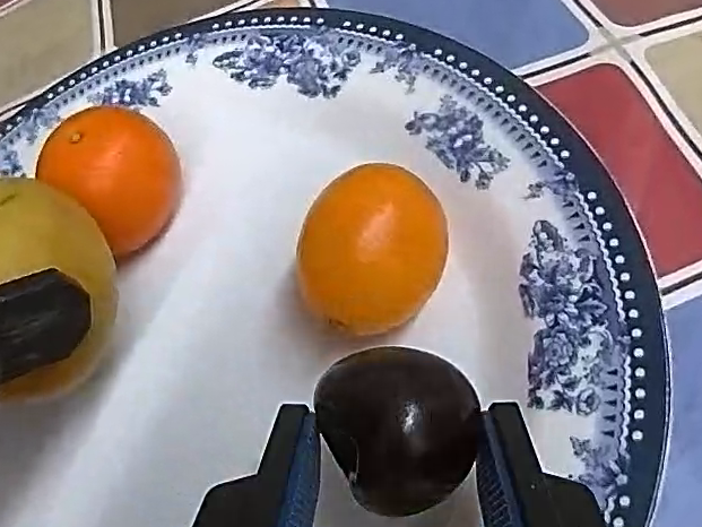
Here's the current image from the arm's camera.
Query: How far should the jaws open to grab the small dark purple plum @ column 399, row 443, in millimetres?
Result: It's about 26 millimetres across.
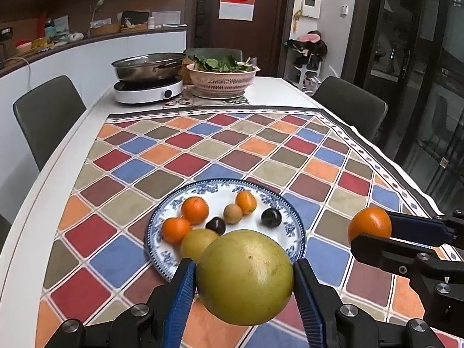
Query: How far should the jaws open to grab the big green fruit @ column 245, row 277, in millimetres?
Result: It's about 44 millimetres across.
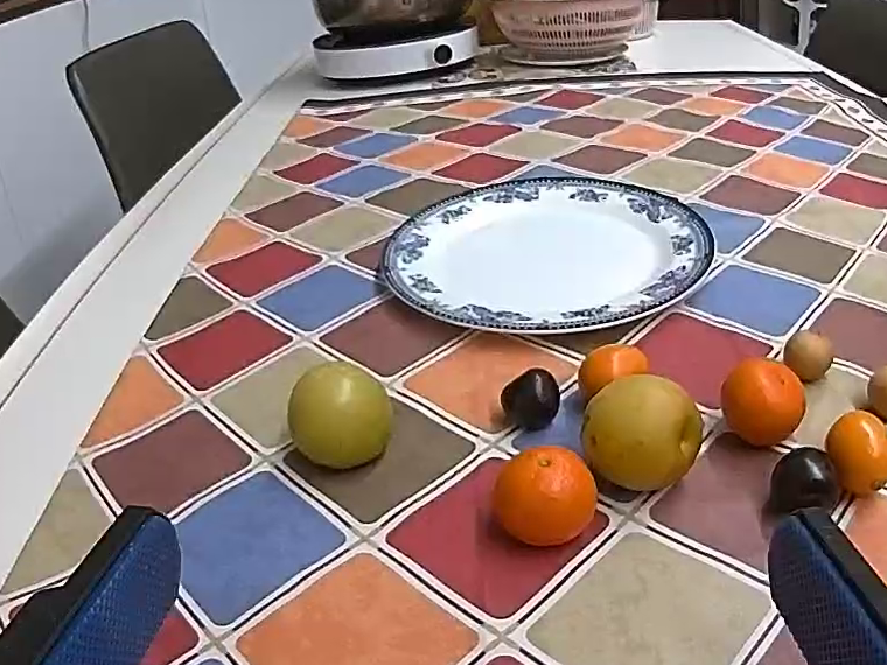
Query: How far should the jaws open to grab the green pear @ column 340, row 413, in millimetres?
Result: It's about 48 millimetres across.
